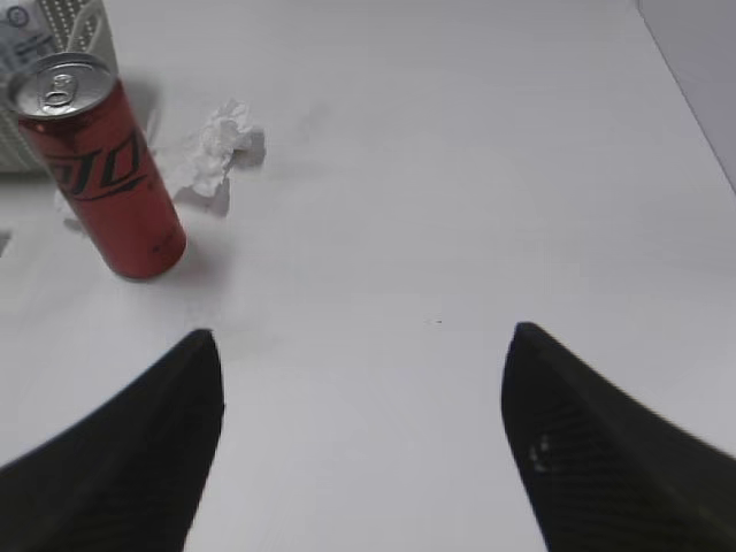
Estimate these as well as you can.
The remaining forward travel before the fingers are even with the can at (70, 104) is 0.19 meters.
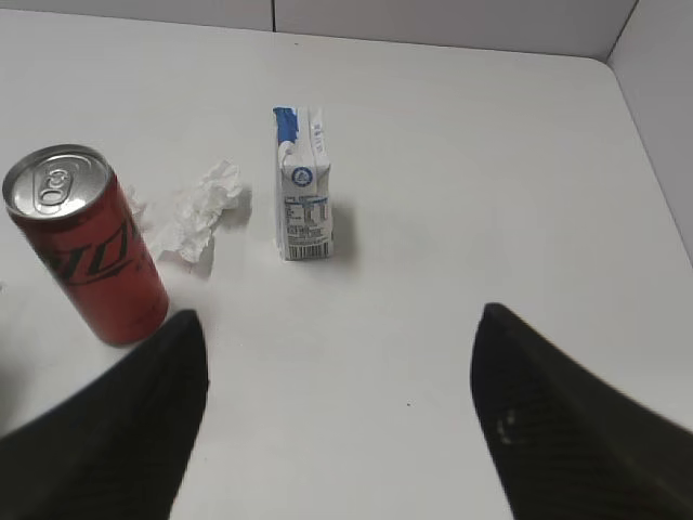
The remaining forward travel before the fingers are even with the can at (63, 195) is 0.16 meters.
